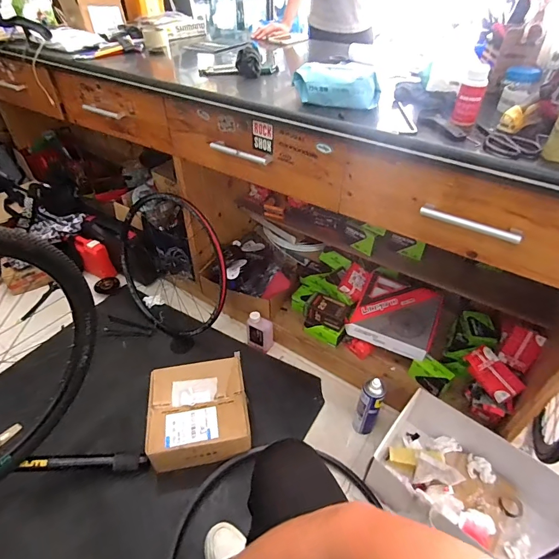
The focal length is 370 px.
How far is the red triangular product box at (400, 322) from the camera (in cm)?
121.1
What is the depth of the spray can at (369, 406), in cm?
107.1
